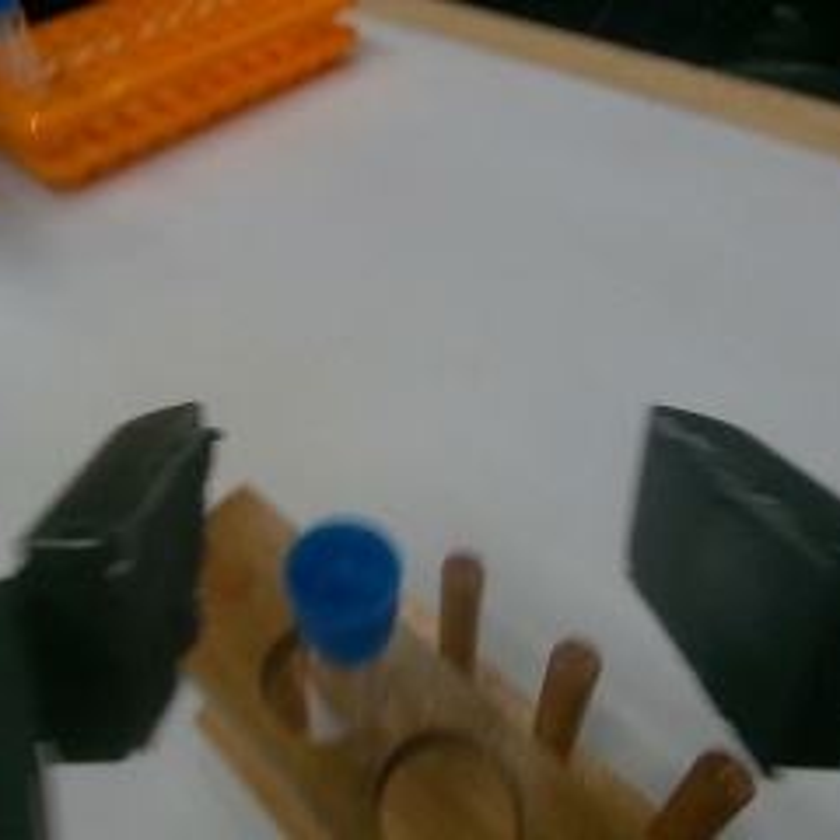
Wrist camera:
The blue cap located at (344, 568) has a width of 0.6 inches.
